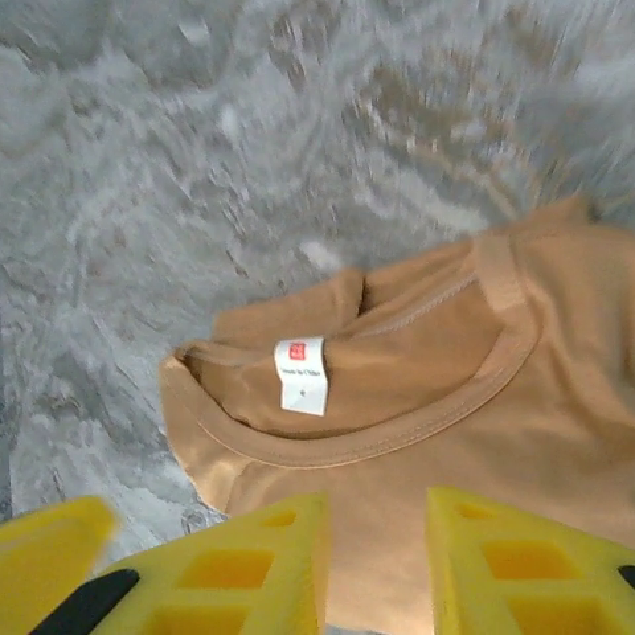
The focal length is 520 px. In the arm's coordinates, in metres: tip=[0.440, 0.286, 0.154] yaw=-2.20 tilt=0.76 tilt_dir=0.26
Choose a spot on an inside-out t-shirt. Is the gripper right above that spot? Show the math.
Inside-out t-shirt: at (529, 397)
Spot straight below the gripper: (549, 423)
Gap right in the image ≈ -0.007 m
Gap up in the image ≈ 0.008 m
Image right, in the arm's axes = (cos(yaw), sin(yaw)) = (cos(-2.20), sin(-2.20)) = (-0.589, -0.808)
Image up, in the arm's axes = (-sin(yaw), cos(yaw)) = (0.808, -0.589)
Move = gap right · image right + gap up · image up = -0.007 · (-0.589, -0.808) + 0.008 · (0.808, -0.589) = (0.011, 0.001) m
Target = tip + move = (0.440, 0.286) + (0.011, 0.001) = (0.451, 0.287) m
Length of the move = √(0.011² + 0.001²) = 0.011 m
Lined up (within 0.02 m)? 0.011 < 0.02, so yes
